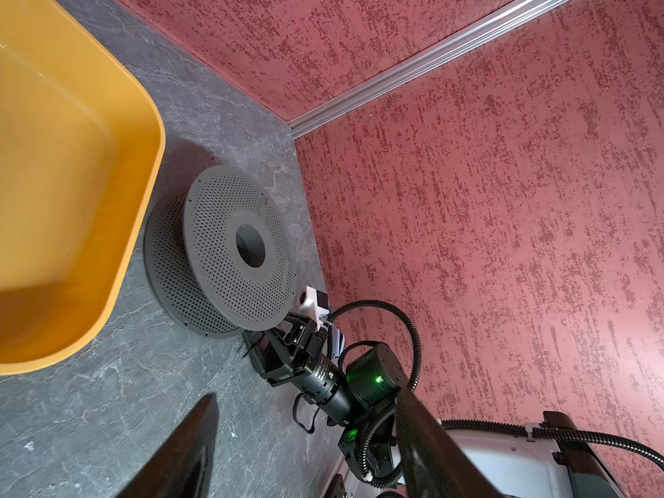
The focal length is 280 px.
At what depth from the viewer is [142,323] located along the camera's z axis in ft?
0.883

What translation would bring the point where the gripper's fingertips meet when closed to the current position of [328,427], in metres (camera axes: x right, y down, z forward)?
(0.000, 0.283, 0.470)

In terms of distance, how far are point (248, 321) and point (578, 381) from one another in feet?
2.193

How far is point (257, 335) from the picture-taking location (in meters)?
0.404

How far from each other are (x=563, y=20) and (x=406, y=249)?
0.510 meters

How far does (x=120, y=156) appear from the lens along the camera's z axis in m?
0.269

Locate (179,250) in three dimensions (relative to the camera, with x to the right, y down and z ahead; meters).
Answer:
(-0.188, 0.002, 0.329)

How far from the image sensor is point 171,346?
0.965ft

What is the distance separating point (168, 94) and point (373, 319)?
24.37 inches

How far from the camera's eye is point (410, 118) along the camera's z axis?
0.688 m

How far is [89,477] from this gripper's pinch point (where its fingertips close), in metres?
0.245

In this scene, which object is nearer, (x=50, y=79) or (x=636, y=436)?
(x=50, y=79)

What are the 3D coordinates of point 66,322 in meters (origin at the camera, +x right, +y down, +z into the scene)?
(-0.191, 0.050, 0.185)

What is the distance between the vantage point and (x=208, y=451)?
0.081 metres

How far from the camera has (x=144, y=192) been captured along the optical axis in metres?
0.232

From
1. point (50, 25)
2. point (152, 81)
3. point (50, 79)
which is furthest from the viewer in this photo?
point (152, 81)

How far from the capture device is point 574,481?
29.9cm

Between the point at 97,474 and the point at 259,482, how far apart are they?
220mm

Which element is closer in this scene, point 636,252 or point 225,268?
point 225,268

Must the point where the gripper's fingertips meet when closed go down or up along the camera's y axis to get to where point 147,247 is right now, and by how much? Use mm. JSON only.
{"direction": "up", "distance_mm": 52}

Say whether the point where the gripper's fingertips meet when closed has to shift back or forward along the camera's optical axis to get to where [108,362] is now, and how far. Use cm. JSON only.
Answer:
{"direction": "forward", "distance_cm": 14.0}

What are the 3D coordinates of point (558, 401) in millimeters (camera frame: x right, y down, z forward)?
(454, 288, 613)

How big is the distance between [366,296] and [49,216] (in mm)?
634

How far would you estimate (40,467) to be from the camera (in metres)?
0.182

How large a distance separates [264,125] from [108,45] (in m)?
0.315

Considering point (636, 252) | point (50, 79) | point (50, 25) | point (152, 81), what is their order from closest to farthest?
point (50, 25) < point (50, 79) < point (152, 81) < point (636, 252)

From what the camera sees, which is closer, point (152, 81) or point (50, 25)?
point (50, 25)
